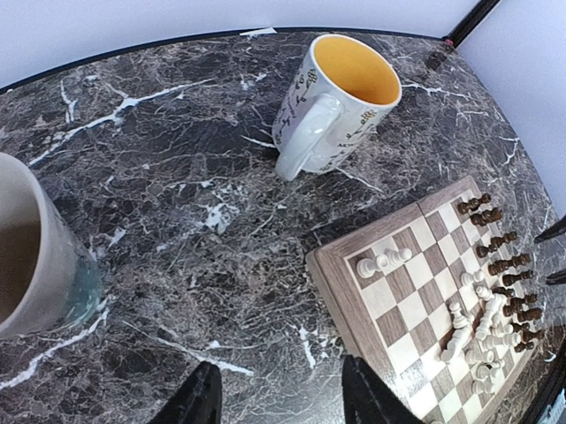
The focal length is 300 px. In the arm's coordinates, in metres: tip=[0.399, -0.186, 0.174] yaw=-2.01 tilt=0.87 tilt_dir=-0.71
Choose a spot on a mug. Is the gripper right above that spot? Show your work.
Mug: at (49, 276)
Going straight down, the gripper lands at: (225, 351)
Error right in the image ≈ -0.096 m
Error up in the image ≈ 0.031 m
Image right, in the arm's axes = (cos(yaw), sin(yaw)) = (cos(-2.01), sin(-2.01)) = (-0.425, -0.905)
Image up, in the arm's axes = (-sin(yaw), cos(yaw)) = (0.905, -0.425)
Move = error right · image right + error up · image up = -0.096 · (-0.425, -0.905) + 0.031 · (0.905, -0.425) = (0.069, 0.074) m
Target = tip + move = (0.399, -0.186) + (0.069, 0.074) = (0.468, -0.112) m
Length of the move = √(0.069² + 0.074²) = 0.101 m
Lined up (within 0.02 m)? 0.101 ≥ 0.02, so no
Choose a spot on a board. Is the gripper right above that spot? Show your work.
Board: at (392, 318)
Going straight down, the gripper lands at: (225, 351)
Error right in the image ≈ 0.149 m
Error up in the image ≈ 0.024 m
Image right, in the arm's axes = (cos(yaw), sin(yaw)) = (cos(-2.01), sin(-2.01)) = (-0.425, -0.905)
Image up, in the arm's axes = (-sin(yaw), cos(yaw)) = (0.905, -0.425)
Move = error right · image right + error up · image up = 0.149 · (-0.425, -0.905) + 0.024 · (0.905, -0.425) = (-0.042, -0.145) m
Target = tip + move = (0.399, -0.186) + (-0.042, -0.145) = (0.357, -0.331) m
Length of the move = √((-0.042)² + (-0.145)²) = 0.151 m
Lined up (within 0.02 m)? 0.151 ≥ 0.02, so no
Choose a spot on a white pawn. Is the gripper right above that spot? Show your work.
White pawn: at (366, 267)
Going straight down, the gripper lands at: (225, 351)
Error right in the image ≈ 0.116 m
Error up in the image ≈ 0.070 m
Image right, in the arm's axes = (cos(yaw), sin(yaw)) = (cos(-2.01), sin(-2.01)) = (-0.425, -0.905)
Image up, in the arm's axes = (-sin(yaw), cos(yaw)) = (0.905, -0.425)
Move = error right · image right + error up · image up = 0.116 · (-0.425, -0.905) + 0.070 · (0.905, -0.425) = (0.014, -0.135) m
Target = tip + move = (0.399, -0.186) + (0.014, -0.135) = (0.413, -0.321) m
Length of the move = √(0.014² + (-0.135)²) = 0.136 m
Lined up (within 0.02 m)? 0.136 ≥ 0.02, so no
